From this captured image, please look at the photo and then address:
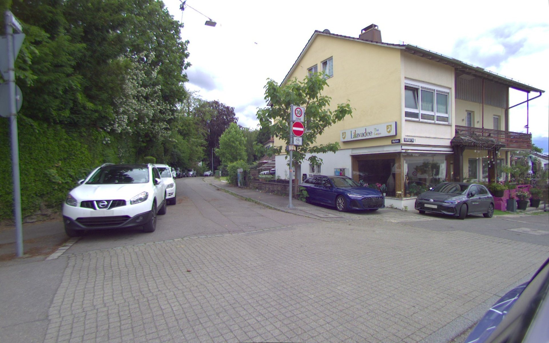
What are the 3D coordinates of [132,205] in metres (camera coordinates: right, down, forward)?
(-2.92, 0.77, 6.00)

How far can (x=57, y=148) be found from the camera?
8.11 m

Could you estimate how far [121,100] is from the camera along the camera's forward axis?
10.7 m

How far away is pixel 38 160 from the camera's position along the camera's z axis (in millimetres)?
7589

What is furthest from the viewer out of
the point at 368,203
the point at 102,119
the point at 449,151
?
the point at 449,151

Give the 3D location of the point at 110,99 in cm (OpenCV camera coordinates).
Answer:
(-597, -247, 1056)

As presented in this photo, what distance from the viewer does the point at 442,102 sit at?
589 inches

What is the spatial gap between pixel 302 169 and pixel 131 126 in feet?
36.1

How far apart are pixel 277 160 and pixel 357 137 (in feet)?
27.7

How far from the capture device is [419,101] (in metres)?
13.7

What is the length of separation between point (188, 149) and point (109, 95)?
43175 millimetres

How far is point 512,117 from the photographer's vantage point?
21.3m

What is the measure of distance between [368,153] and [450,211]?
473 cm

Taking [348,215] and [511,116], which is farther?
[511,116]

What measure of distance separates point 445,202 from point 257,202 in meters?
7.64

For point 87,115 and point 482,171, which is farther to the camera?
point 482,171

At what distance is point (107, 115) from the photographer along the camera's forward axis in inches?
390

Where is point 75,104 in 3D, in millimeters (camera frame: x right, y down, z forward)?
(-5890, -1860, 8569)

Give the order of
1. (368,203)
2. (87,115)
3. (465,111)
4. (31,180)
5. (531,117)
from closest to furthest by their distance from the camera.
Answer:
1. (31,180)
2. (87,115)
3. (368,203)
4. (465,111)
5. (531,117)

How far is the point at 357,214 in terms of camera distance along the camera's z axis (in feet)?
35.2

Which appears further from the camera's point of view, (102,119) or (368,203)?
(368,203)

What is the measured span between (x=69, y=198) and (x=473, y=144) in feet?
58.5

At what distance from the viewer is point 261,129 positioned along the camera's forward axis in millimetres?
14326
